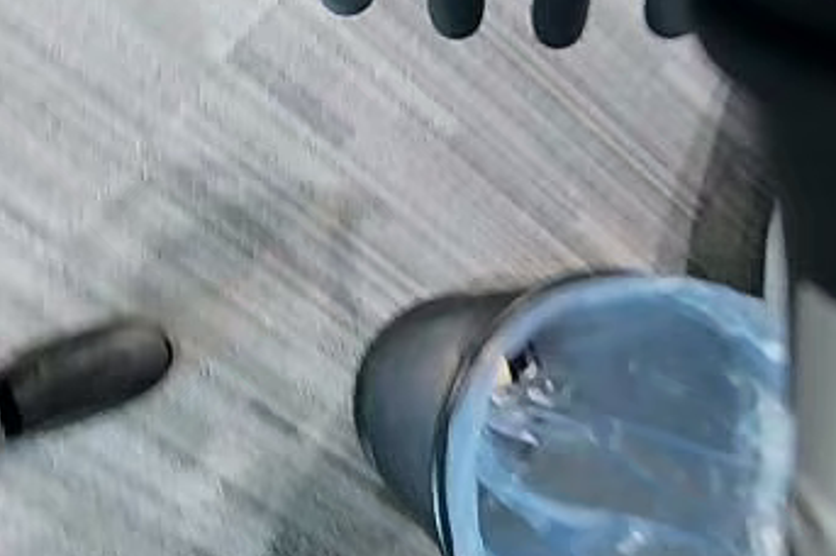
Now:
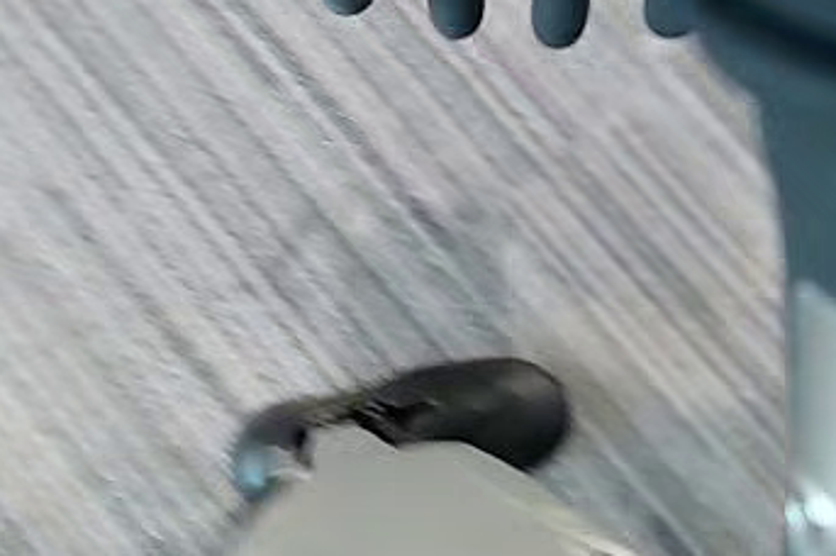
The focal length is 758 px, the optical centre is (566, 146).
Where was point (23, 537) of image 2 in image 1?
out of view
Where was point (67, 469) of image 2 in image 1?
out of view
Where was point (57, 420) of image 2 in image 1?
out of view
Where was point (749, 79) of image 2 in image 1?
on the gripper
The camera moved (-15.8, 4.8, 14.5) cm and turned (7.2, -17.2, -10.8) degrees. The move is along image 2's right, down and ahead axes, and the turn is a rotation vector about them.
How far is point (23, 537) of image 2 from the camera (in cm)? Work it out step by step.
Same point in image 1: out of view, so can't triangulate
Depth ≈ 40.6 cm
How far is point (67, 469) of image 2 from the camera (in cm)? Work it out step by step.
Same point in image 1: out of view, so can't triangulate
Depth ≈ 41.4 cm
